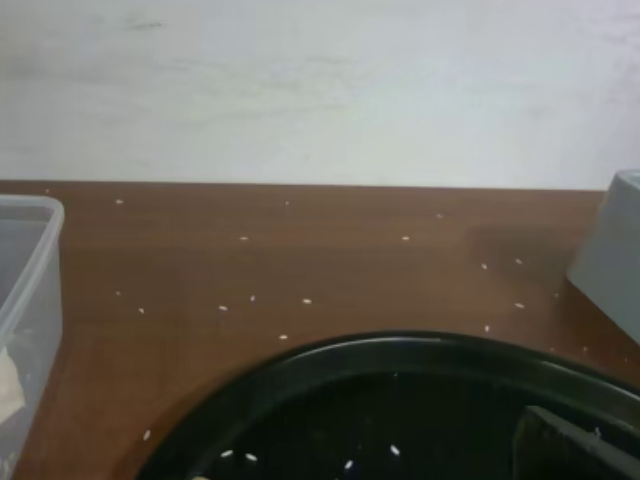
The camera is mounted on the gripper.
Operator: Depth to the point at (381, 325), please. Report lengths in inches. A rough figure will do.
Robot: 16in
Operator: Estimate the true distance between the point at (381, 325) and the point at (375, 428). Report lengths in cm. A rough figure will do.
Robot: 11cm
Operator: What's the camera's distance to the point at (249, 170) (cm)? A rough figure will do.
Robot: 63cm
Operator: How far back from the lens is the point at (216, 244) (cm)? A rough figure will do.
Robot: 49cm
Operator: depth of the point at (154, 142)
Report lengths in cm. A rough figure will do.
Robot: 58cm
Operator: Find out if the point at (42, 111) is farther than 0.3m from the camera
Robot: yes
